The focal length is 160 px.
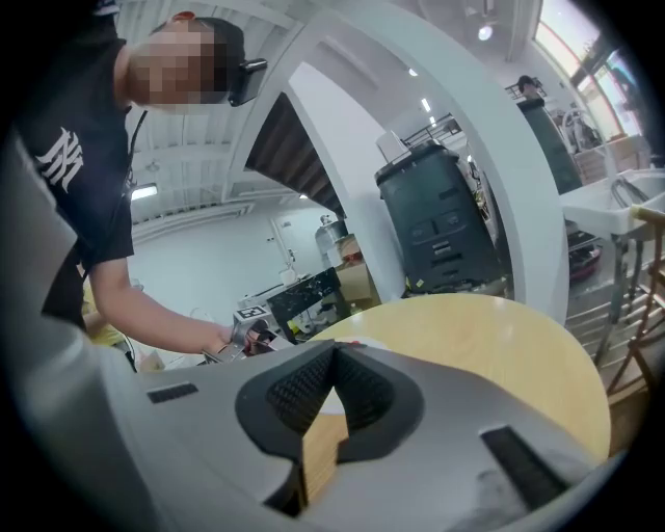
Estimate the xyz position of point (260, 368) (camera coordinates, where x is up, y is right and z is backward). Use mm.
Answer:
(-53, -36, -63)

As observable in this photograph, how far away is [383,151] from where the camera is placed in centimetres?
157.3

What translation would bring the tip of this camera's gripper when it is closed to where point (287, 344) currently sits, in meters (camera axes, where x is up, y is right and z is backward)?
(-0.090, -0.074, -0.136)

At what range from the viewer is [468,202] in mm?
608

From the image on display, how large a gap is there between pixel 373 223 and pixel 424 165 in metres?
0.47

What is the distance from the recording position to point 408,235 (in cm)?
86.6

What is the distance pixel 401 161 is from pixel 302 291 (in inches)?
33.73

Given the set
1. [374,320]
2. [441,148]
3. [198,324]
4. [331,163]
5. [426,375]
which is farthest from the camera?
[331,163]

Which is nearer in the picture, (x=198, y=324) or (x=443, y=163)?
(x=198, y=324)

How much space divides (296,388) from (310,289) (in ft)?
2.38

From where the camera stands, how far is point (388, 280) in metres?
0.97

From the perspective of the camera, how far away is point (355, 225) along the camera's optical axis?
0.95 metres

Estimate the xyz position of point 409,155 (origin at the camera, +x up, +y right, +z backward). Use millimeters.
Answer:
(553, 394, -689)

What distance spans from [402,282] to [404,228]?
0.42 meters

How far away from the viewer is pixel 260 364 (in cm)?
6.8

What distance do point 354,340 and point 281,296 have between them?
44.5 cm

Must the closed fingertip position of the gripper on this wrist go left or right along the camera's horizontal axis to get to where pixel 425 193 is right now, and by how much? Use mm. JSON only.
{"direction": "right", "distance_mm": 487}

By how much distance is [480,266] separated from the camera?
2.114ft

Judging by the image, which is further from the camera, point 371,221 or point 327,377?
point 371,221

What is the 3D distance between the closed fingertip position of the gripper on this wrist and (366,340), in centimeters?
27.1

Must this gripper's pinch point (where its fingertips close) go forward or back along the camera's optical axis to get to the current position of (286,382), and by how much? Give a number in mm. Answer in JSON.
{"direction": "back", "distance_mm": 46}

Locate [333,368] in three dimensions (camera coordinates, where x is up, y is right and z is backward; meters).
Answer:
(-0.075, -0.001, -0.096)

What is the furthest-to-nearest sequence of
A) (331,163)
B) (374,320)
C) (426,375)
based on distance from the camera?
(331,163), (374,320), (426,375)

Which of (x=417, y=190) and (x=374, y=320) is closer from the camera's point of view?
(x=374, y=320)

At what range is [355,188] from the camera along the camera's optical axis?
0.99m

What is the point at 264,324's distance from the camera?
268 millimetres

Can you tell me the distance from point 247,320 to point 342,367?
234 mm
